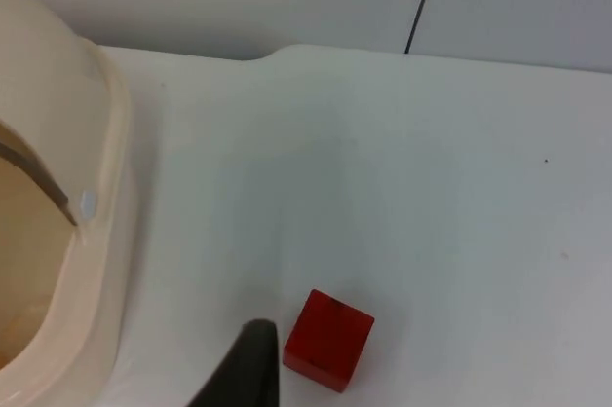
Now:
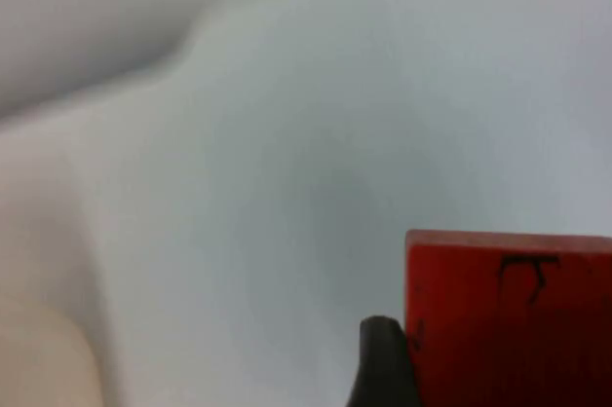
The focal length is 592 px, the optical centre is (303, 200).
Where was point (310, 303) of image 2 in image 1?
[290, 232]
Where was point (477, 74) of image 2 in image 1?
[444, 141]
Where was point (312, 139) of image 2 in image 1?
[330, 138]
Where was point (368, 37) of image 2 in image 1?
[388, 93]
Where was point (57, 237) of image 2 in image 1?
[141, 131]
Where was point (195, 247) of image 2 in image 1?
[230, 172]
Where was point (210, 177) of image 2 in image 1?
[256, 135]
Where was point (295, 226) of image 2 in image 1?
[299, 184]
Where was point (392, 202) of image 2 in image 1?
[364, 193]
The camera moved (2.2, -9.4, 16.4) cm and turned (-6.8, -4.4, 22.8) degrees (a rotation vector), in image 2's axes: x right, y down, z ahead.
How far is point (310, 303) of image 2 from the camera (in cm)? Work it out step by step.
In image 1: (290, 232)
Lens distortion: small
Corrected for the turn = (290, 232) rotated by (6.8, 4.4, -22.8) degrees = (334, 157)
Parallax in y = 157 − 303 = -146 px
Pixels from centre = 157 − 200 = -43 px
Depth = (focal length × move down − pixels from centre × move ahead) ÷ parallax = (592 × (-9.4) − (-43) × 16.4) ÷ (-146) = (-5564.8 − (-705.2)) ÷ (-146) = -4859.6 ÷ (-146) = 33.3 cm
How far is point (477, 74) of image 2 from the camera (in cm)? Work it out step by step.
In image 1: (444, 141)
Lens distortion: small
Corrected for the turn = (444, 141) rotated by (6.8, 4.4, -22.8) degrees = (446, 7)
Parallax in y = 7 − 74 = -67 px
Pixels from centre = 7 − 200 = -193 px
Depth = (focal length × move down − pixels from centre × move ahead) ÷ parallax = (592 × (-9.4) − (-193) × 16.4) ÷ (-67) = (-5564.8 − (-3165.2)) ÷ (-67) = -2399.6 ÷ (-67) = 35.8 cm
